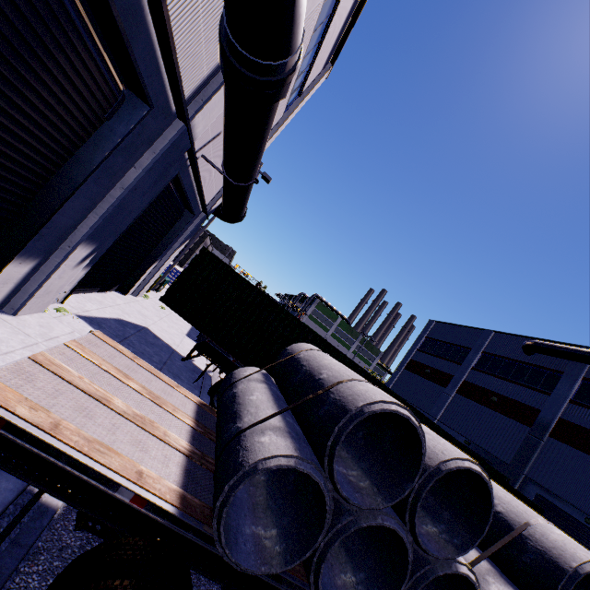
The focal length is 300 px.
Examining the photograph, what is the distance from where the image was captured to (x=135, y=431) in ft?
8.23

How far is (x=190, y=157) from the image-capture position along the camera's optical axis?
7660 millimetres

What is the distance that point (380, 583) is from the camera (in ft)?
8.07

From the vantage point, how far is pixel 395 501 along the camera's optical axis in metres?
2.28

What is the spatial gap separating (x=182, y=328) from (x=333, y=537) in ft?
42.6

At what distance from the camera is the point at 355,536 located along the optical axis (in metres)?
2.91

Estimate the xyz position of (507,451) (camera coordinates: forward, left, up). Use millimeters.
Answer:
(20859, -15025, -11049)

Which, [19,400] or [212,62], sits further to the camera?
[212,62]

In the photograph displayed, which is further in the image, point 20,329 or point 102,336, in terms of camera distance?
point 20,329

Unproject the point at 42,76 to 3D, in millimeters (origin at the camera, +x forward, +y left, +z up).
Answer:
(3389, 2896, 2515)

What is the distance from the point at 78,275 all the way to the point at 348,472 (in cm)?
751

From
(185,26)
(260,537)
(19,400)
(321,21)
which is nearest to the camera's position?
(19,400)

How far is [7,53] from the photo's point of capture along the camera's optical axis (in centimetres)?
294

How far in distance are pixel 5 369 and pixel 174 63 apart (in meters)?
4.45

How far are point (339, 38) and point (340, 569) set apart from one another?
17.5 metres

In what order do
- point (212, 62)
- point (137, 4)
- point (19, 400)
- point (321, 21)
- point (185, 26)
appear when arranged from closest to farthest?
1. point (19, 400)
2. point (137, 4)
3. point (185, 26)
4. point (212, 62)
5. point (321, 21)

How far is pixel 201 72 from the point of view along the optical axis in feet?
18.2

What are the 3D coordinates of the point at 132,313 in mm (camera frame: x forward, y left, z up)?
(10586, 5839, -678)

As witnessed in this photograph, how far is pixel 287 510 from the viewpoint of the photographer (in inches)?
101

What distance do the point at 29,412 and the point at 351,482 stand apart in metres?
2.43

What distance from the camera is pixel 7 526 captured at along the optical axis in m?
1.85

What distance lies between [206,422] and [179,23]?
5.49 metres

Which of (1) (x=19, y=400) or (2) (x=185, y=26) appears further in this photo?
(2) (x=185, y=26)
